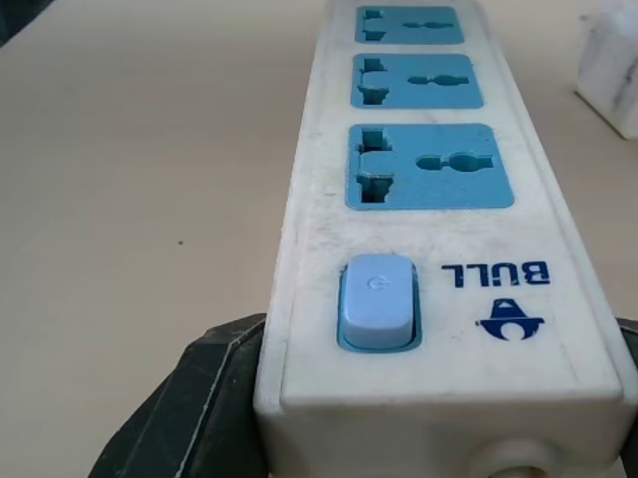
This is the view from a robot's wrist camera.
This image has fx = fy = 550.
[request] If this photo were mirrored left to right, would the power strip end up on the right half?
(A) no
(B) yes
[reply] (A)
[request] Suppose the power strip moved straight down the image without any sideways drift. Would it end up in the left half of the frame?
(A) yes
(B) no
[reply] (B)
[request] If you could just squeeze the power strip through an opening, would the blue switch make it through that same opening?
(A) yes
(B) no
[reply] (A)
